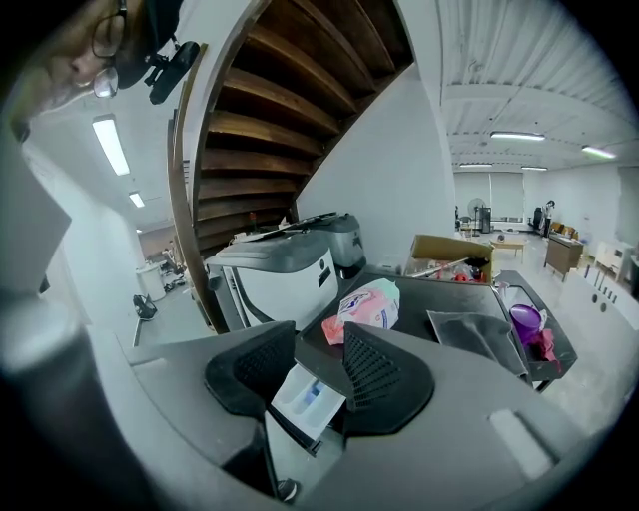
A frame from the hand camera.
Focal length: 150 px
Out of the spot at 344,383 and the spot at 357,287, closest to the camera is the spot at 344,383.
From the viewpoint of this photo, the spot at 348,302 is 15.8 in away.
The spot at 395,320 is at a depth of 14.9 in.
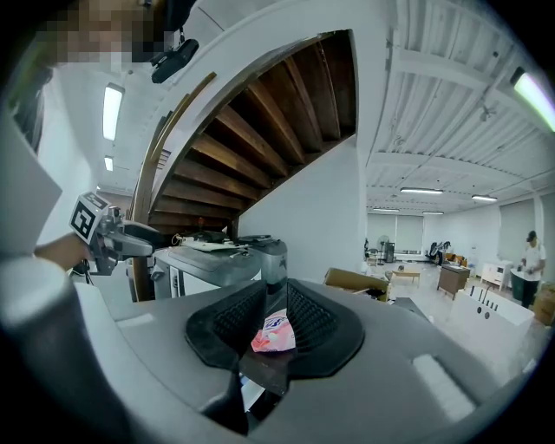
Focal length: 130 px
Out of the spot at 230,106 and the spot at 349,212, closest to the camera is the spot at 230,106.
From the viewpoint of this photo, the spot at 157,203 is 39.4 in away.
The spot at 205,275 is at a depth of 21.2 in.
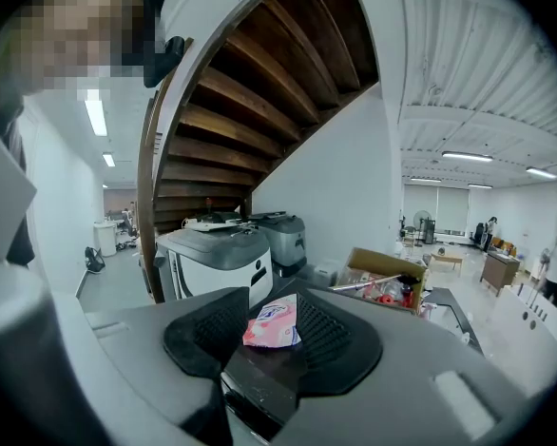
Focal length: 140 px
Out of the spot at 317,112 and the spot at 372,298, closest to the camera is the spot at 372,298.
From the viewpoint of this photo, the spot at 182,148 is 35.3 in away.
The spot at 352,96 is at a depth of 40.9 in.
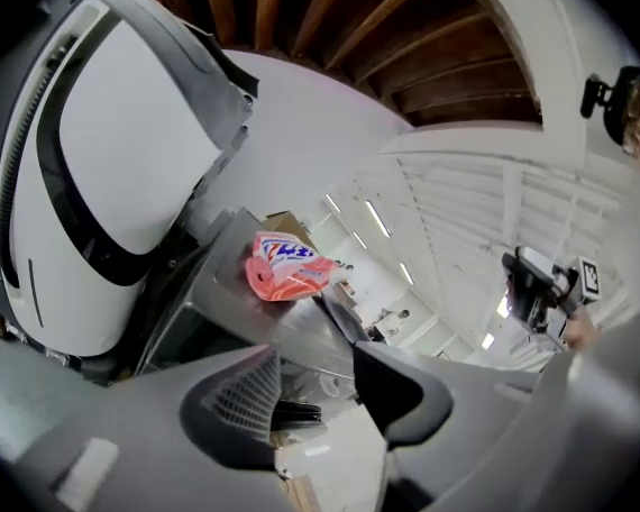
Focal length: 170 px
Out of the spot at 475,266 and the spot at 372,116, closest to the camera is the spot at 372,116.
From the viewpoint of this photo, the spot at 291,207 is 60.6 in away.
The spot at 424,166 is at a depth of 72.9 in.
